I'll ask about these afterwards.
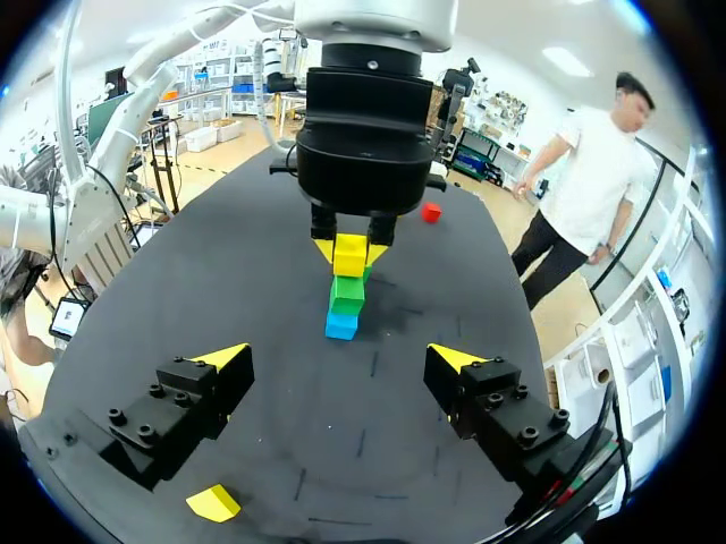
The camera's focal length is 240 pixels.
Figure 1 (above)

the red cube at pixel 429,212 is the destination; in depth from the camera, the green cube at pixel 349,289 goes farther
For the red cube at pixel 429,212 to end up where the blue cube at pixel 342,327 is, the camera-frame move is 17 centimeters left, 17 centimeters down and 22 centimeters back.
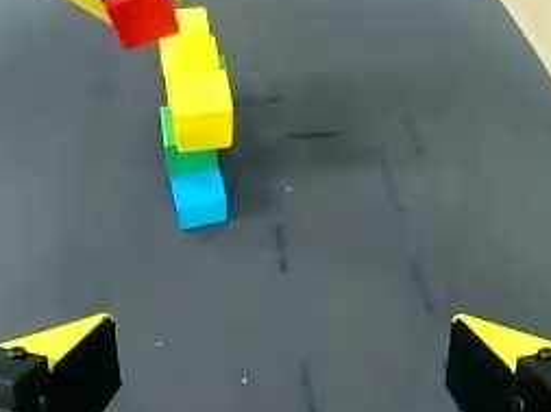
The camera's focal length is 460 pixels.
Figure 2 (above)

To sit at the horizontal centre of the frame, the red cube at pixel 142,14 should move right.
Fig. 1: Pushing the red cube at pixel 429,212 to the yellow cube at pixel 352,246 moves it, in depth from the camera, closer
